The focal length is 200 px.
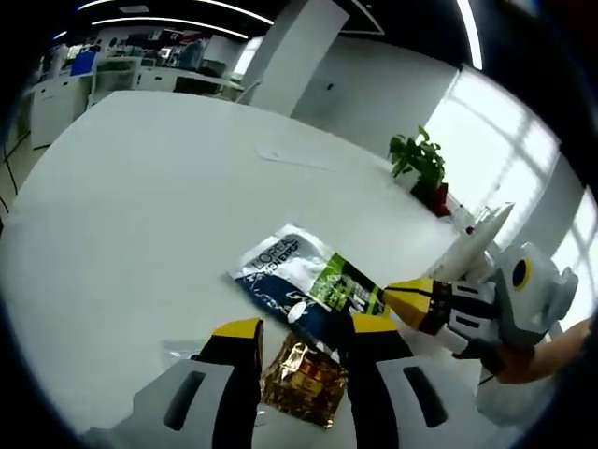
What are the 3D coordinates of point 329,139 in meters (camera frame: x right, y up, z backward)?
(0.131, 0.418, -0.913)

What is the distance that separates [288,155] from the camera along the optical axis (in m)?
0.43

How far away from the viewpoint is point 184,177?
0.21 metres

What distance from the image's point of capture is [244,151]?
0.35m

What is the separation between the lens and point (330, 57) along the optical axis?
2.66 meters

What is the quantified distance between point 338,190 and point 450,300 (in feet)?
1.04

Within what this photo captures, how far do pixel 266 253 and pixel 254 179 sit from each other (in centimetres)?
14.3

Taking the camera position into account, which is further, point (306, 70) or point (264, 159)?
point (306, 70)

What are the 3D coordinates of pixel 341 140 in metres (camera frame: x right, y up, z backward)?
(0.240, 0.521, -1.142)

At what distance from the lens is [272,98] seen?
7.861 ft

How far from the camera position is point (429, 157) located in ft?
2.68

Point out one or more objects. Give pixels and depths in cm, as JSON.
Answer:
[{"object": "white table", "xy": [140, 187], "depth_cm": 16.1}, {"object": "potted plant", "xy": [420, 165], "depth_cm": 84.3}, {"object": "gold foil sachet", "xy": [306, 379], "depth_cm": 10.8}]

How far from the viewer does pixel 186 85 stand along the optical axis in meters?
1.98

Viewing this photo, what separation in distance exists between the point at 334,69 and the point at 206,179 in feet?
12.01

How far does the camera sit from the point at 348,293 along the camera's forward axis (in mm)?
192

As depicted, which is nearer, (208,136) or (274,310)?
(274,310)

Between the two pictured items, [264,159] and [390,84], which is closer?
[264,159]

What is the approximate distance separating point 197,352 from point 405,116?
295.1cm
